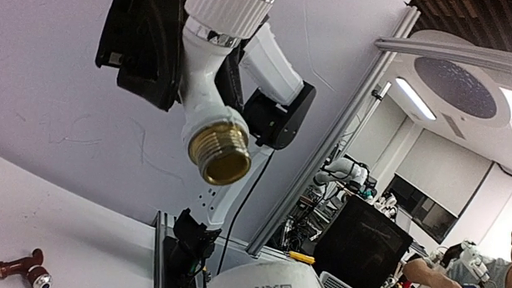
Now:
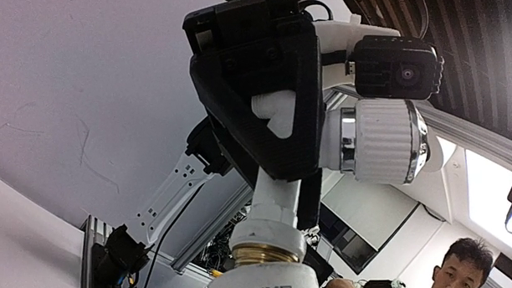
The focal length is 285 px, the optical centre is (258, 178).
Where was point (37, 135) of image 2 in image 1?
[96, 143]
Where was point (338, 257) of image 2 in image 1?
[418, 228]
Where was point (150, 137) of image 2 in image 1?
hidden
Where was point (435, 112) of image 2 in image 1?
[485, 52]
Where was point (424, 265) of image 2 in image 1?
[505, 228]
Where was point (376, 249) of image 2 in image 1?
[456, 216]
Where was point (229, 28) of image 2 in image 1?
moved
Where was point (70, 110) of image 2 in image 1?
[123, 114]
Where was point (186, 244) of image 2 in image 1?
[258, 227]
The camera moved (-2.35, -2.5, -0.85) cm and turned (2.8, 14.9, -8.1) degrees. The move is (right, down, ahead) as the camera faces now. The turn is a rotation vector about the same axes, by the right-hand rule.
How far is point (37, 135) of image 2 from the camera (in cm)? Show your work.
In image 1: (96, 143)
Lens distortion: too large to triangulate
Depth by eye: about 49.6 cm
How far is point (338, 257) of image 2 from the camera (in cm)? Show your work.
In image 1: (418, 228)
Lens distortion: too large to triangulate
Depth by eye: about 493.4 cm
